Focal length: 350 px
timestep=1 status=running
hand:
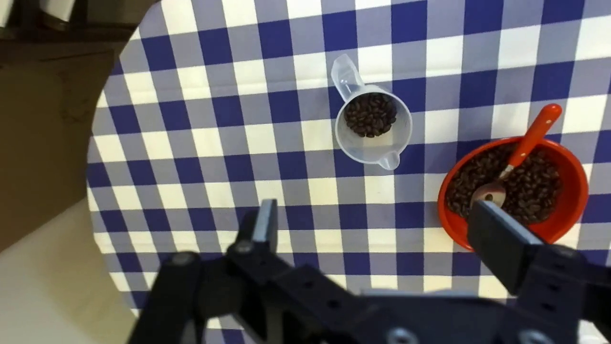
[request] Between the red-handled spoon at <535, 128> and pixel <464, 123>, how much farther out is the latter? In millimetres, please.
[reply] 91 mm
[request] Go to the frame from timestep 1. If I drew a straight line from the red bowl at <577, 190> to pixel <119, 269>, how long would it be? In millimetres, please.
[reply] 727 mm
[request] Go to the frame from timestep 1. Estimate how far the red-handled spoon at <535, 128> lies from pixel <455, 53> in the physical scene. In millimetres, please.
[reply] 129 mm
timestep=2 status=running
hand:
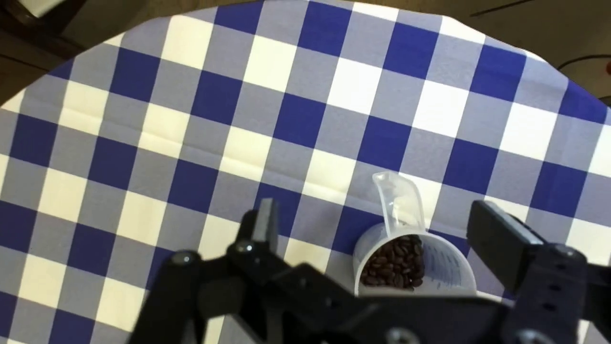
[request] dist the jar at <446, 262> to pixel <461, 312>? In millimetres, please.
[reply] 207 mm
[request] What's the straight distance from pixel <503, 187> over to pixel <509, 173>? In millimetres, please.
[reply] 14 mm
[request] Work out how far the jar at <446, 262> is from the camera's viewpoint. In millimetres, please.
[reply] 281 mm
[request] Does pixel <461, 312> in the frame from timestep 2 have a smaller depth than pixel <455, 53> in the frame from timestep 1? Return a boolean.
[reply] true
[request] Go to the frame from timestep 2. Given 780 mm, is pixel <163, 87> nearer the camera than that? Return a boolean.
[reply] true
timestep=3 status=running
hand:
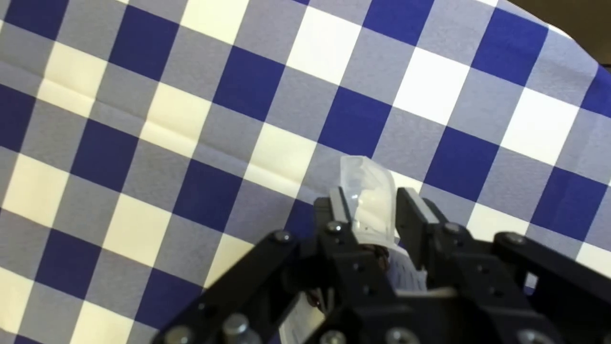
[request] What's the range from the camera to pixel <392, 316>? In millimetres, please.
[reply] 78 mm
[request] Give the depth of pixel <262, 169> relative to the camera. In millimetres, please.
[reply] 260 mm
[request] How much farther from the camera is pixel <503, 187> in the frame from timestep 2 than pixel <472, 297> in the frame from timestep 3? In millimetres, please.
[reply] 235 mm
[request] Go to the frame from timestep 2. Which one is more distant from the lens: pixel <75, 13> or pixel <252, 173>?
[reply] pixel <75, 13>
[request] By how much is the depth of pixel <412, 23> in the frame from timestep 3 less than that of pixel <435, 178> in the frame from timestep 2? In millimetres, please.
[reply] 77 mm
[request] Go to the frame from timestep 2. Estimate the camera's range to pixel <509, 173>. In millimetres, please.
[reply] 324 mm
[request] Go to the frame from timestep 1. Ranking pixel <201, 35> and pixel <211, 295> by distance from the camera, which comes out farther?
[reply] pixel <201, 35>
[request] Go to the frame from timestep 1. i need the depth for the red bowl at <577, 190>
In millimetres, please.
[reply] 404 mm
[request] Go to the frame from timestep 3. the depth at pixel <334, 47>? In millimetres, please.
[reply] 254 mm
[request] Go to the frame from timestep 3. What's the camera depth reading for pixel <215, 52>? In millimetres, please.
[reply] 258 mm
